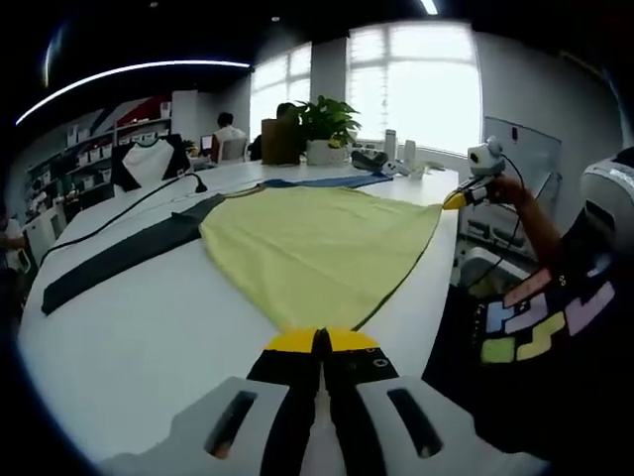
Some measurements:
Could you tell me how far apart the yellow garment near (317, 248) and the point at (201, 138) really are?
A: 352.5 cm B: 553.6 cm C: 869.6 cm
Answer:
A
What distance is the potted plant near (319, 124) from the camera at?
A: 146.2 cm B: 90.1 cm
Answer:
B
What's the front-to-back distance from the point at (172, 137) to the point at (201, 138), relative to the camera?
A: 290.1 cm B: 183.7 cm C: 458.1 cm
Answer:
B
